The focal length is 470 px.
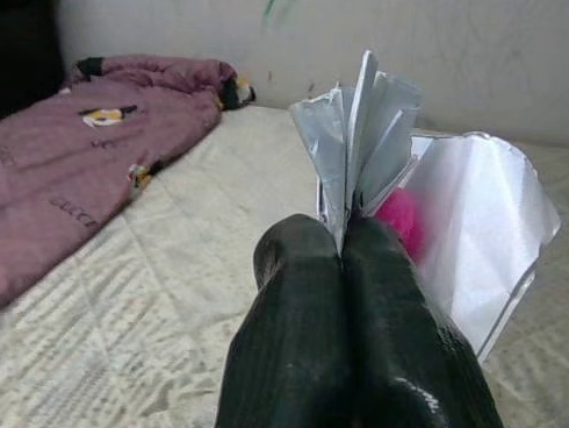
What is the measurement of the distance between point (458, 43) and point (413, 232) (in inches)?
44.10

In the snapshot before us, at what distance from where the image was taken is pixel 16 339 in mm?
565

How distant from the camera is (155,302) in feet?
2.040

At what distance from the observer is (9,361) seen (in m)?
0.537

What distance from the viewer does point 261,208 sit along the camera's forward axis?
2.740 ft

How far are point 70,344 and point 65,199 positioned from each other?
1.052 feet

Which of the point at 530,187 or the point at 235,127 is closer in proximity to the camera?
the point at 530,187

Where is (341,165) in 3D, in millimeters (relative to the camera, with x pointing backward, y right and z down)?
(-100, 12, -10)

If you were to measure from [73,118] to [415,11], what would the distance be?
83.1cm

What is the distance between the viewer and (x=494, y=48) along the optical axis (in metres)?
1.075

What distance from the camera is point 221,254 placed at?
71.8 cm

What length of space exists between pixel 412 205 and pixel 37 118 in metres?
1.165

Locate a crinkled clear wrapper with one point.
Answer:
(469, 226)

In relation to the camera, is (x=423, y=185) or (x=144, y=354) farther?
(x=144, y=354)

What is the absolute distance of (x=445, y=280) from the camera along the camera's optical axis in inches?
4.43

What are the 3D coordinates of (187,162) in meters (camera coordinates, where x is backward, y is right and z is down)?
(-0.983, -0.201, -0.108)

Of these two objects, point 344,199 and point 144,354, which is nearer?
point 344,199

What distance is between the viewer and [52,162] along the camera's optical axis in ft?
3.008
